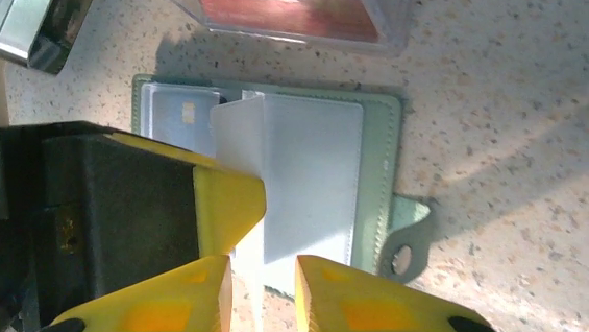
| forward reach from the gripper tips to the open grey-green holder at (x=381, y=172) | 7 cm |
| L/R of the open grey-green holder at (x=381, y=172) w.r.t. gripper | Right |
